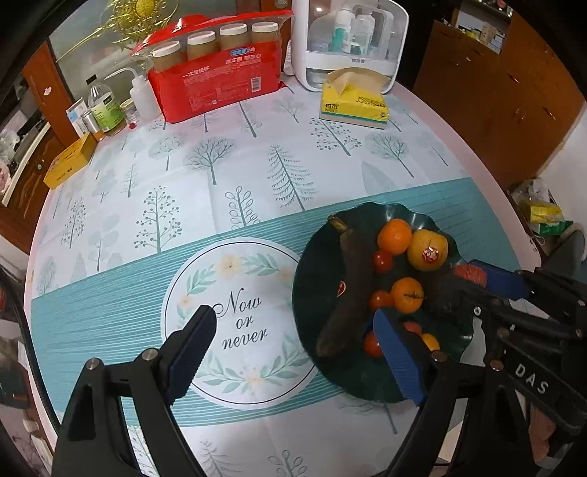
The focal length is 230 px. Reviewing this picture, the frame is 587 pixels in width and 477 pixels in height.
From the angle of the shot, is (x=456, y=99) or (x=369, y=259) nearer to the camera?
(x=369, y=259)

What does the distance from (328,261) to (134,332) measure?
25.9 centimetres

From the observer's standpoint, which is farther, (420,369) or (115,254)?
(115,254)

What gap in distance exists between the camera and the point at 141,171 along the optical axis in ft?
1.094

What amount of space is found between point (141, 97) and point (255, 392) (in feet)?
2.018

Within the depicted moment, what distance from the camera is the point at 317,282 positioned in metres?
0.236

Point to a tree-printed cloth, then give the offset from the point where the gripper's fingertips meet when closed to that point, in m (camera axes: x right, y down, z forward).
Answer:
(219, 165), offset (-0.116, -0.169, 0.202)

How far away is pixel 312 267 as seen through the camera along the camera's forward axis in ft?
0.784

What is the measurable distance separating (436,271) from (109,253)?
0.451 m

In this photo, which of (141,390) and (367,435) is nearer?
(141,390)

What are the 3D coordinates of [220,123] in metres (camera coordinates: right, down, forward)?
(-0.144, -0.252, 0.386)

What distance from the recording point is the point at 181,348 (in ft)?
0.252

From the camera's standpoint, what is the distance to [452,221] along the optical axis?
0.970 ft

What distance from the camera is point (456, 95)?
3.648ft

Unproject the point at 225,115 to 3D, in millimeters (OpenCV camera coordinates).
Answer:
(-140, -281, 400)

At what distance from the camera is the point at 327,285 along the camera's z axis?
0.238 meters

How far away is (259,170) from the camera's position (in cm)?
32.7

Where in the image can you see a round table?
(488, 205)

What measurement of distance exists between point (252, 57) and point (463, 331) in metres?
0.576
